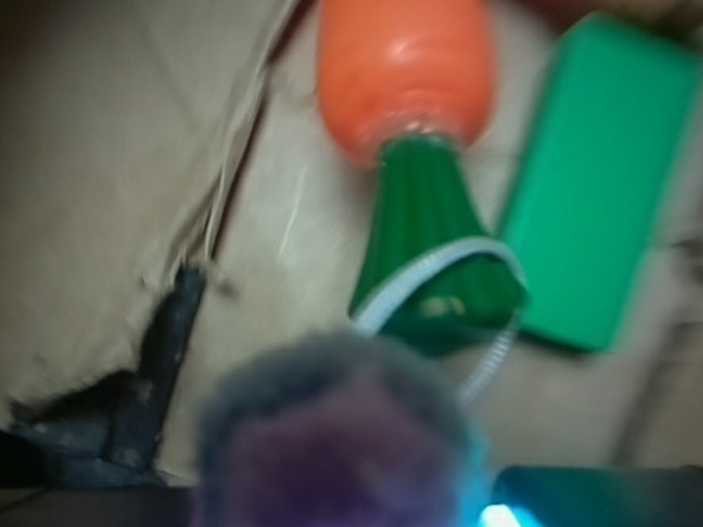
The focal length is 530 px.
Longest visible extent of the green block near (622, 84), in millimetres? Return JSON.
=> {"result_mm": 67}
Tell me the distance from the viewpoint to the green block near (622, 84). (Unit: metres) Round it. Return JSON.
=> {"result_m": 0.10}
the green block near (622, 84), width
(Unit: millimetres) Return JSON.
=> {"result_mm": 29}
